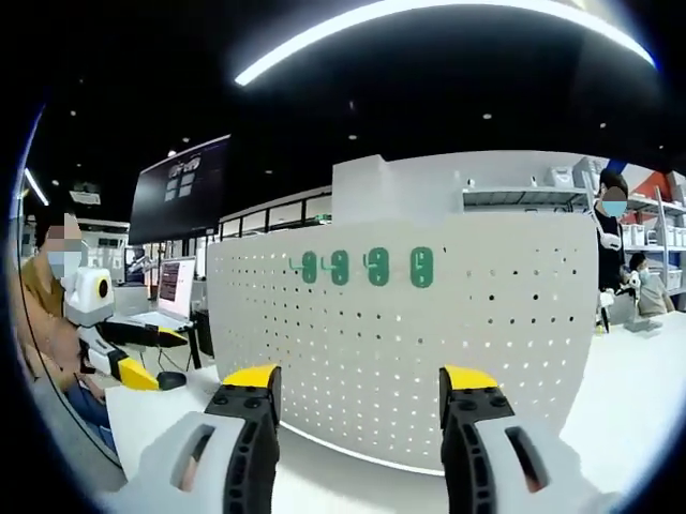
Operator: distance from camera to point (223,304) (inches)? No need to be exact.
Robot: 17 in.
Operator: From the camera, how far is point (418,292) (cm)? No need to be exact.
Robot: 24 cm.
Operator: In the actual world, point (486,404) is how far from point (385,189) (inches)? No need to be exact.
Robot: 114 in.
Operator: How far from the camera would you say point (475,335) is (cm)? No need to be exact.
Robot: 21 cm.
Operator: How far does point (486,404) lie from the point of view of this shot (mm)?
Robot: 63 mm.
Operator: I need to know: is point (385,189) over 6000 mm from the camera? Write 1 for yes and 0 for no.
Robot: 0
